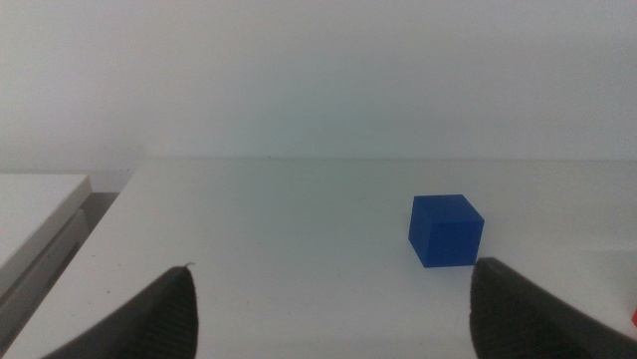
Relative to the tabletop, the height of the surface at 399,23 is nineteen centimetres.
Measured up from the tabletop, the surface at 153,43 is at sixteen centimetres.
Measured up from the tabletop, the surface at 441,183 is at zero centimetres.
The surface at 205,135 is three centimetres above the tabletop.
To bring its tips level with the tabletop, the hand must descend nineteen centimetres.
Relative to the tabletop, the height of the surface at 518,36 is seventeen centimetres.
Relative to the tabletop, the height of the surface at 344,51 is fifteen centimetres.
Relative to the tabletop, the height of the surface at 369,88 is ten centimetres.
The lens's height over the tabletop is twenty-seven centimetres.
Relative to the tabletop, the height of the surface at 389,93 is ten centimetres.
